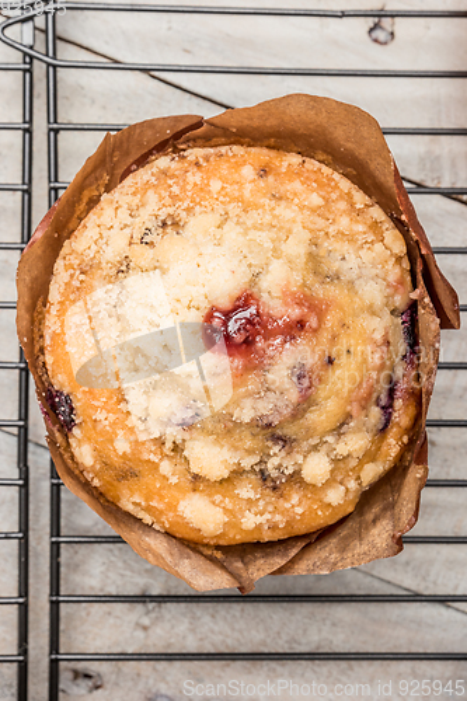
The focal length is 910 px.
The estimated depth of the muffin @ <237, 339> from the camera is 17.8 cm.
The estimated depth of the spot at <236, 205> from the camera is 18.8 cm.
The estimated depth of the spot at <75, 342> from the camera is 18.8 cm.
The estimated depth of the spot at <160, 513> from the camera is 19.0 cm.
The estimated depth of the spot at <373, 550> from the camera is 19.5 cm.
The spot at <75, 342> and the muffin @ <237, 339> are 3.5 cm apart.
